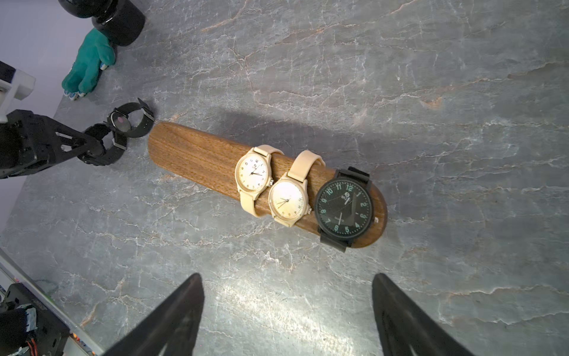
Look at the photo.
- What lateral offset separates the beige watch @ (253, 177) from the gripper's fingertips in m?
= 0.028 left
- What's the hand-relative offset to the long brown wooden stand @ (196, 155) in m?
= 0.091 left; 0.014 up; 0.122 forward
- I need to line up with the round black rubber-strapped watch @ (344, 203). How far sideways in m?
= 0.040 right
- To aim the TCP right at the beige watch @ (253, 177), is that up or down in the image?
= up
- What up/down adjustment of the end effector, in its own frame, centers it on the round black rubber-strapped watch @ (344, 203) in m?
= 0.009 up
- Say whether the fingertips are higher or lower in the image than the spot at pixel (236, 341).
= higher
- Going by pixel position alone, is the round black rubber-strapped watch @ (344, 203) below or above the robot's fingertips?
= above
